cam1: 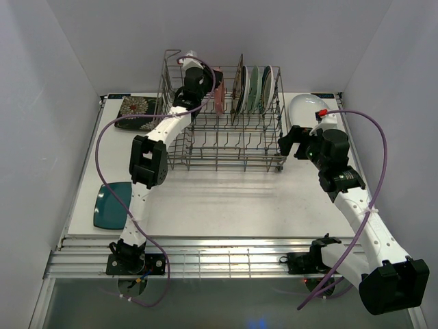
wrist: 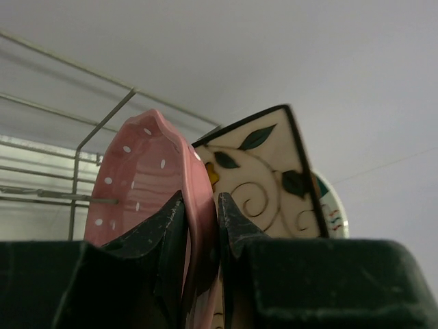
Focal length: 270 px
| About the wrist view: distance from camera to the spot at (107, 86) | 0.249 m |
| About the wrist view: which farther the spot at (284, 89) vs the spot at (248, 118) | the spot at (284, 89) |
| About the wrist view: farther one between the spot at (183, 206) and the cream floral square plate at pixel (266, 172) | the cream floral square plate at pixel (266, 172) |
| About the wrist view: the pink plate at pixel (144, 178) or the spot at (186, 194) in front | the spot at (186, 194) |
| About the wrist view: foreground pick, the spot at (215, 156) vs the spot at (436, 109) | the spot at (215, 156) |
